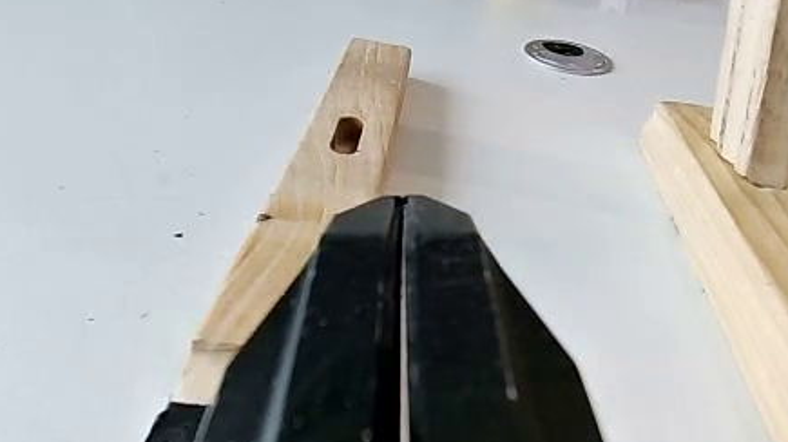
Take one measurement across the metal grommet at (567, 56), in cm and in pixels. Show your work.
True size: about 5.8 cm
Edges: (526, 45), (611, 69)
Size in pixels = sqrt((611 - 526)^2 + (69 - 45)^2) = 88 px
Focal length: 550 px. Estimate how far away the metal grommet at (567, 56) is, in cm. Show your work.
Depth = focal length * true size / size in pixels = 550 * 5.8 / 88 = 36.2 cm
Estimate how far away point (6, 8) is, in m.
0.34
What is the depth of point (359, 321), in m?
0.07
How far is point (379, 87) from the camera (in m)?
0.25
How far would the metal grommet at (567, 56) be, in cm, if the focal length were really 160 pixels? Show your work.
Depth = focal length * true size / size in pixels = 160 * 5.8 / 88 = 10.5 cm
